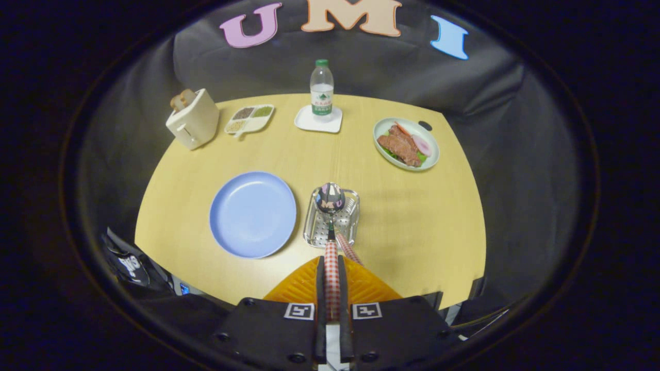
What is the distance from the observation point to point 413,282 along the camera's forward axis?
29.1 cm

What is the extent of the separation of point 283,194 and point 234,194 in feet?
0.418

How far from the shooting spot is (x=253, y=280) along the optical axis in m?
0.284

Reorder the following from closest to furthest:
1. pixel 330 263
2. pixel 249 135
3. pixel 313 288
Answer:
pixel 313 288 < pixel 330 263 < pixel 249 135

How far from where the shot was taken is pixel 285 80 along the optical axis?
533mm

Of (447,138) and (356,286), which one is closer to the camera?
(356,286)

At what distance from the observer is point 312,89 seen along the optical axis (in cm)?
35.7

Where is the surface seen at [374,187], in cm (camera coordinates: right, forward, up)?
(9.7, 38.9, 1.3)

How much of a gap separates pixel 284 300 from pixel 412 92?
30.22 inches

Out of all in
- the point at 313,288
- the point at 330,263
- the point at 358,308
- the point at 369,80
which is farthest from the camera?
the point at 369,80

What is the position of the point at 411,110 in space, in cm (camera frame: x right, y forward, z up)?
(31.2, 54.0, 37.0)

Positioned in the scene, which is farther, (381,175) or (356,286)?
(381,175)

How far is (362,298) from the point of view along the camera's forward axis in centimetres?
7.7

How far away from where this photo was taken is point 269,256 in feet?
1.018

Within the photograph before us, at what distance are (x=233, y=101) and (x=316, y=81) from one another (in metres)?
0.468

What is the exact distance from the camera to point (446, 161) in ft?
1.449

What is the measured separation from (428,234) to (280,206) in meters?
0.349

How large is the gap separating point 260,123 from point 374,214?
17.33 inches

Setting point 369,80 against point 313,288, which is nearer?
point 313,288

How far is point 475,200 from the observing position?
1.277 ft

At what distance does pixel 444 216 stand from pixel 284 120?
1.844 ft

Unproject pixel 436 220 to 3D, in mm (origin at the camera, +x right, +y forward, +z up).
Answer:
(260, 359, -82)

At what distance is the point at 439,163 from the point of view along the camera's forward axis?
435 millimetres
